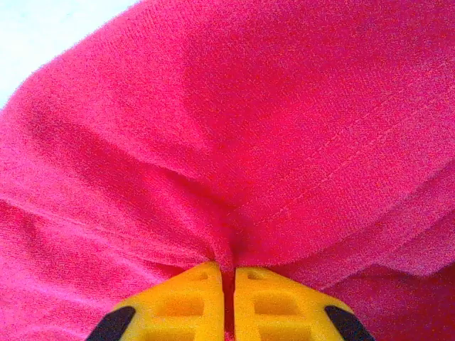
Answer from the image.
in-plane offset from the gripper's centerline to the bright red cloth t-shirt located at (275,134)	1.5 centimetres right and 4.4 centimetres up
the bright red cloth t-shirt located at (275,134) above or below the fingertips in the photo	above
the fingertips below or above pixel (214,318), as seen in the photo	above
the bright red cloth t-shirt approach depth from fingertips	1.7 centimetres
